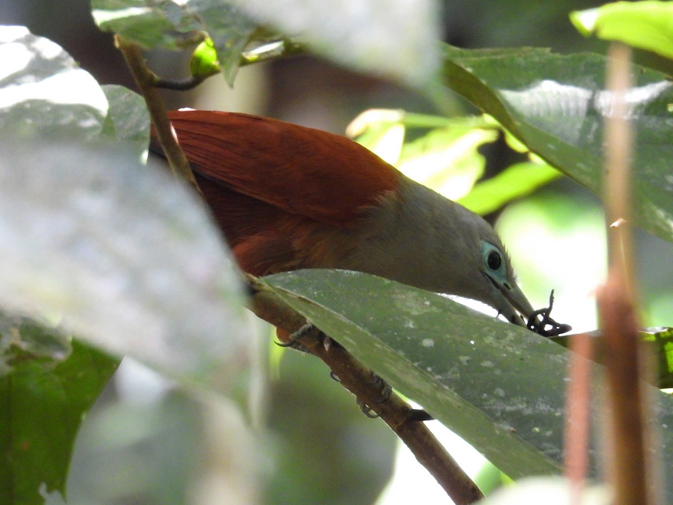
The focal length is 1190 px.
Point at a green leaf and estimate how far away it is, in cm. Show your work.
Position in the image: (507, 186)
Opposite edges: (461, 205), (552, 167)
Size in pixels = √((552 - 461)² + (205 - 167)²) = 99 px
True size ≈ 3.7 cm
Depth = focal length · true size / size in pixels = 1190 · 3.7 / 99 = 44.5 cm
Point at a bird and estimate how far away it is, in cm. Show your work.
Position in the image: (340, 211)
Opposite edges: (178, 141), (549, 308)
Size in pixels = √((549 - 178)² + (308 - 141)²) = 407 px
True size ≈ 18.3 cm
Depth = focal length · true size / size in pixels = 1190 · 18.3 / 407 = 53.5 cm
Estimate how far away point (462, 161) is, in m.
0.50
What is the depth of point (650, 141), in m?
0.36
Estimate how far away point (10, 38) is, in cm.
31.2
